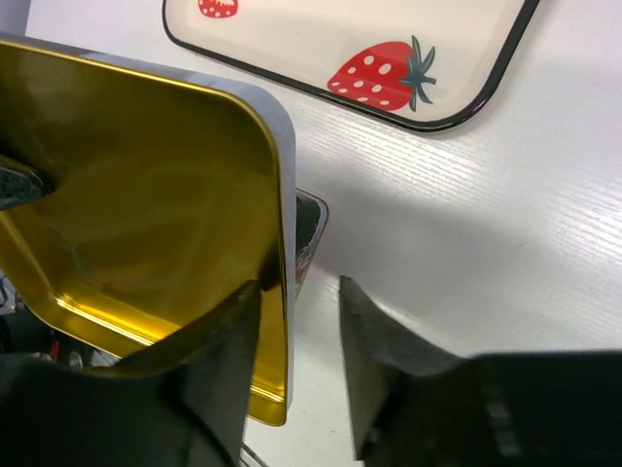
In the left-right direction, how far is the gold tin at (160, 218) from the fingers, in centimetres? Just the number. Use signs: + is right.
-6.1
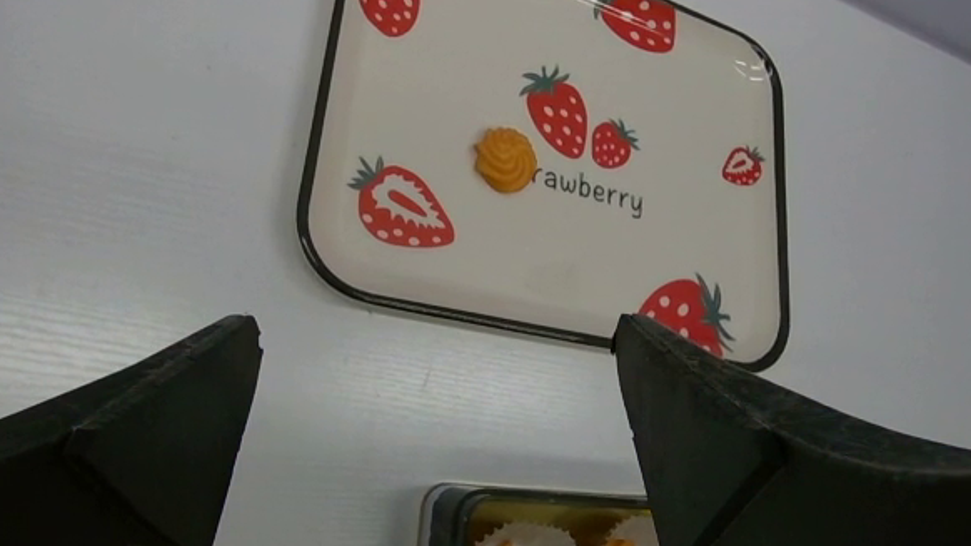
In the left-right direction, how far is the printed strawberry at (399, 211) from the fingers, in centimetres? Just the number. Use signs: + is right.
-2.9
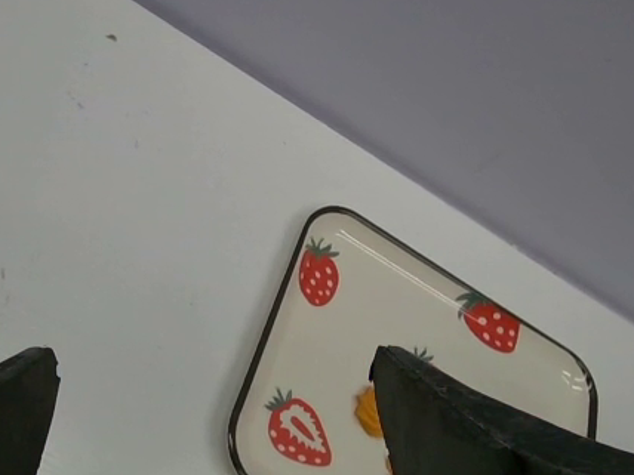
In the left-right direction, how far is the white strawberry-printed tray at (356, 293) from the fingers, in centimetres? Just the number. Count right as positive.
11.2
